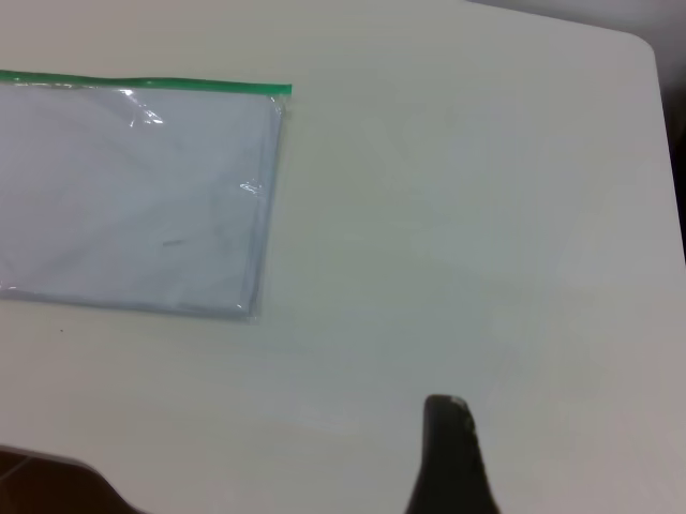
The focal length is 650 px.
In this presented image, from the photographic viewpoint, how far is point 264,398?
18.72 inches

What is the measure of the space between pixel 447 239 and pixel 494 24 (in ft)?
0.97

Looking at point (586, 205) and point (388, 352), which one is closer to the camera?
point (388, 352)

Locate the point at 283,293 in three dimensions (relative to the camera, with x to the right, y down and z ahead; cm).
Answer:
(-4.3, 2.5, 52.1)

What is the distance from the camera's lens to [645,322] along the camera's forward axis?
21.28 inches

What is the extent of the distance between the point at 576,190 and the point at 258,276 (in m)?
0.30

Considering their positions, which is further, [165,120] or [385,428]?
[165,120]

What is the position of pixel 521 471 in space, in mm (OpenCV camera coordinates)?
(131, 149, 467)

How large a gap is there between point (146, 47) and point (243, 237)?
0.793ft

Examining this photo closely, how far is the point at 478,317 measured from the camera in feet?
1.73

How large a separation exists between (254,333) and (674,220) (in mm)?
396

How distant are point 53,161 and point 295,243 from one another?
0.722ft

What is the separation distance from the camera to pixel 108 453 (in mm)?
445

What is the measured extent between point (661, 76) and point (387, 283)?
48.7 centimetres

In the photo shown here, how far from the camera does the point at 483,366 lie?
0.51 m

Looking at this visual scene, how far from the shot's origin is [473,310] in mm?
530

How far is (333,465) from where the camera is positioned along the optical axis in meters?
0.46

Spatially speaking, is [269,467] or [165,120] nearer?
[269,467]

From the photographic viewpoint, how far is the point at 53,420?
454 mm

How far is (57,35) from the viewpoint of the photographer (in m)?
0.64

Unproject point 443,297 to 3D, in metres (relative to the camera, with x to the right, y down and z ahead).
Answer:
(0.087, 0.028, 0.533)
